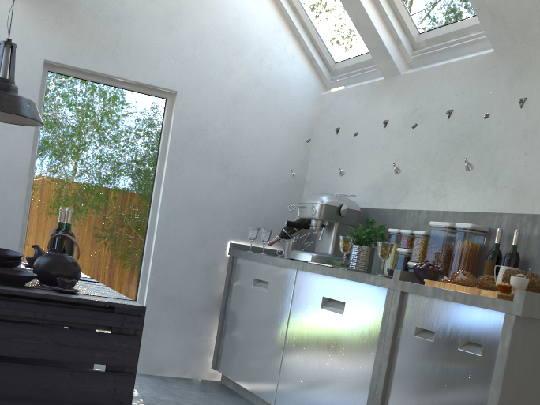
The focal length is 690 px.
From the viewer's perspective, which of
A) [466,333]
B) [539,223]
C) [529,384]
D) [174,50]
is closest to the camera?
[529,384]

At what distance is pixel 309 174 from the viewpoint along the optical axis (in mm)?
5644

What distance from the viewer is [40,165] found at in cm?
479

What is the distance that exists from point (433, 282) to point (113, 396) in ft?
5.26

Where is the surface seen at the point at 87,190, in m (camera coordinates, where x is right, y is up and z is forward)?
(-1.32, 0.09, 4.94)

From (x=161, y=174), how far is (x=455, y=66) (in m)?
2.12

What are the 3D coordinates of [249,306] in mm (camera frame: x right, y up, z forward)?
(-151, -746, 4946)

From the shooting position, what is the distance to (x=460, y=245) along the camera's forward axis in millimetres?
3828

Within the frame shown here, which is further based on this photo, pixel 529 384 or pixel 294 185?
pixel 294 185

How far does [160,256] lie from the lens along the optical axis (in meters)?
5.12

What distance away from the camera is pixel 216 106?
5.31m

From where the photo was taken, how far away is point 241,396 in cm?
494

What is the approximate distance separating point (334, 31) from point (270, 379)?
2599 millimetres

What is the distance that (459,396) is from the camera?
3046 mm

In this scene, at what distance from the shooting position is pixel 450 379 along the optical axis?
311 cm

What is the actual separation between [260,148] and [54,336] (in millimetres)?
3198

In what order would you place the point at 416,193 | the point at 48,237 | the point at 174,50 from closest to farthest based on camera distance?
1. the point at 416,193
2. the point at 48,237
3. the point at 174,50

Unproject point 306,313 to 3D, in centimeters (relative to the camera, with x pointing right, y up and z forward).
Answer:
(22, -68, 425)

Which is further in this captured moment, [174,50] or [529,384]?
[174,50]

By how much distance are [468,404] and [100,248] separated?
9.60 ft

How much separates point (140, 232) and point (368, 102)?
1.88m

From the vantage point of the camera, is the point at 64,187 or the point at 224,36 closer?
the point at 64,187

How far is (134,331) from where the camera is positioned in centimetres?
266
